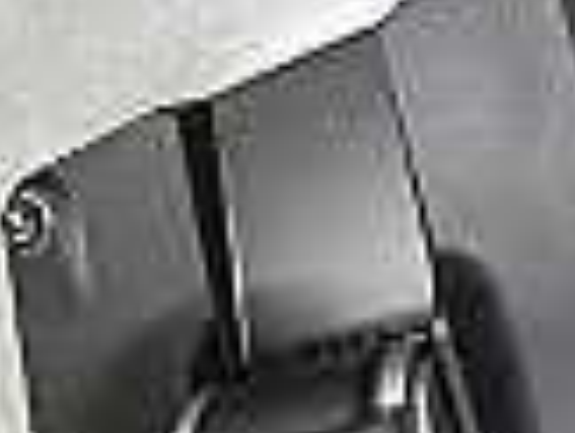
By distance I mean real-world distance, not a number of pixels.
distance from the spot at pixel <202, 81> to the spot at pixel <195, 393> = 19.2 inches
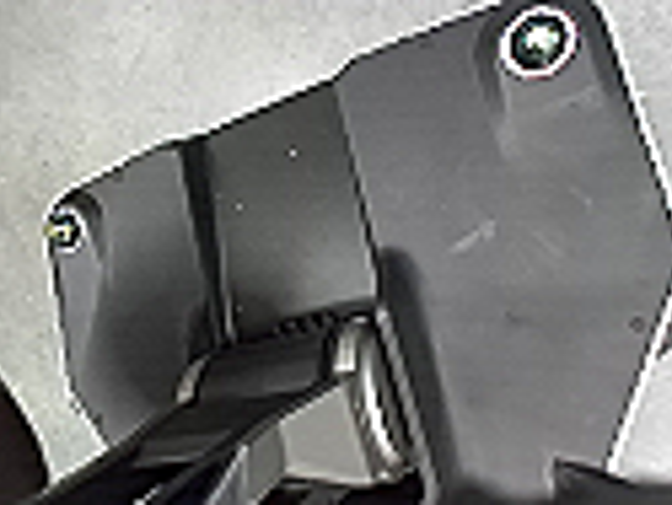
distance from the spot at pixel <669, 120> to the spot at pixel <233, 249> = 21.1 inches
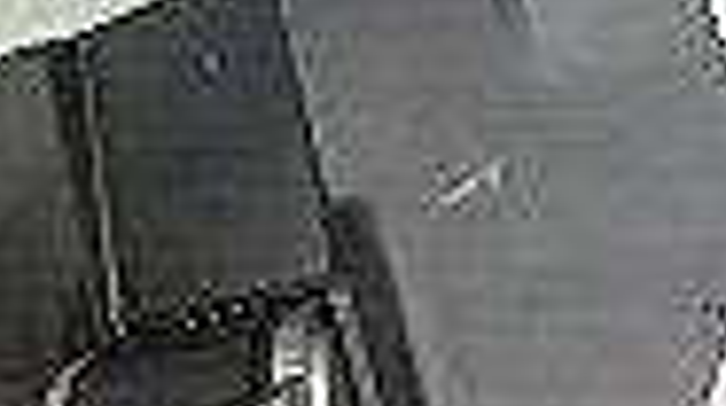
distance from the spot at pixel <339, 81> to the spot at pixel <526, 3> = 4.4 inches
